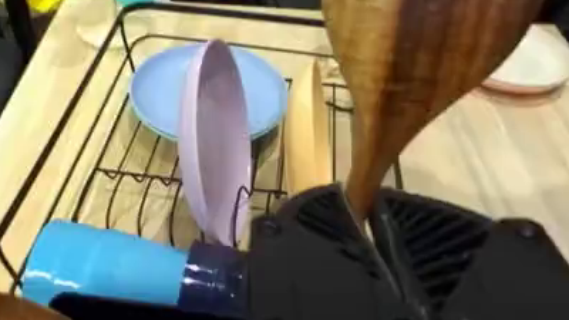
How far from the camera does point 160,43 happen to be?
701 millimetres

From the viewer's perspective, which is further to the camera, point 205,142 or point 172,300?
point 205,142

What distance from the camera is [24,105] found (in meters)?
0.581

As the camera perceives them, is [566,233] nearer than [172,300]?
No

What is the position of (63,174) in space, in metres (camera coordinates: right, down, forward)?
(-0.227, 0.015, 0.513)

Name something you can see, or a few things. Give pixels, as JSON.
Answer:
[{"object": "wooden spoon", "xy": [434, 9]}]

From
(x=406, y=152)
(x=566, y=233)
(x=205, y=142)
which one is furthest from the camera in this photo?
(x=406, y=152)

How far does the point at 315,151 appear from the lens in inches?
13.57

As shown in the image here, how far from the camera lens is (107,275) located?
1.119 ft

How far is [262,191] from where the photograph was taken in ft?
1.698

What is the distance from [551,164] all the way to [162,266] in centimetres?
47.1

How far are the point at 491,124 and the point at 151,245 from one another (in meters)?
0.460

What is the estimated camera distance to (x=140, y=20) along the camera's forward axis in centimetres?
72.6

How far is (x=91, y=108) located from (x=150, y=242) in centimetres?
27.9

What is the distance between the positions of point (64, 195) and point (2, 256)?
14.0cm

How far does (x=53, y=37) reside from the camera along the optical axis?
683mm

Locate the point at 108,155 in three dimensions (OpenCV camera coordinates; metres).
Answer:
(-0.187, -0.004, 0.538)

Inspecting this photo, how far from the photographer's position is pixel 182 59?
2.024ft
